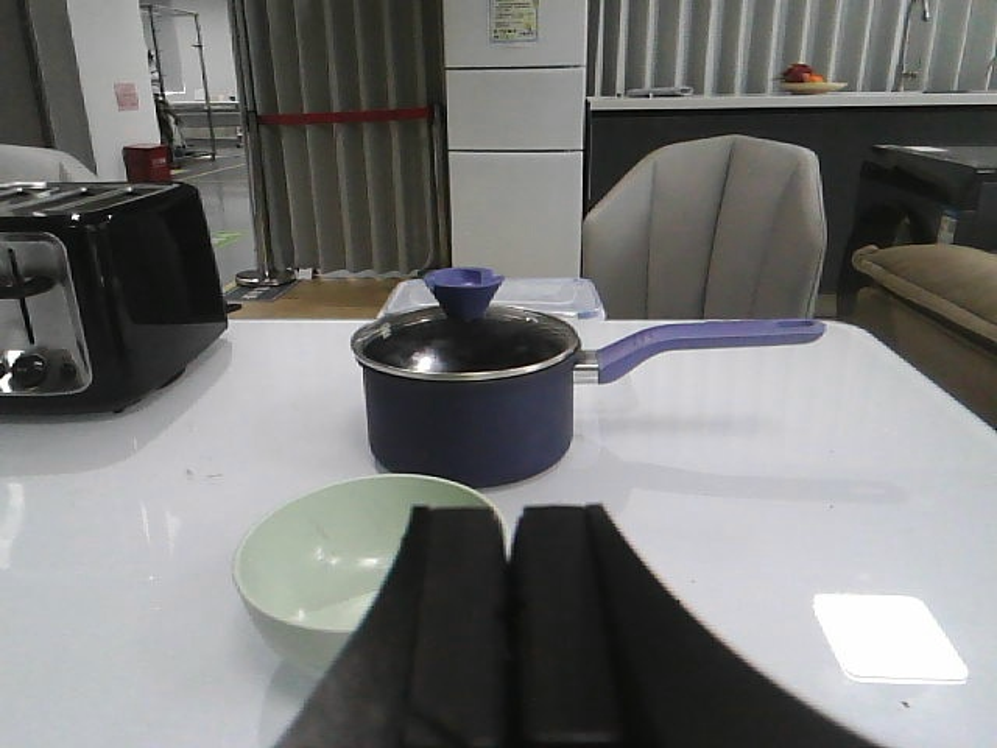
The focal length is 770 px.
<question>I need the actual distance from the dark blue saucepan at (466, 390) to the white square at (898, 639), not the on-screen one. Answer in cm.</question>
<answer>28.4 centimeters</answer>
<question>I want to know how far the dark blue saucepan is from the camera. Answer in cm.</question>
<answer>51.8 centimeters</answer>
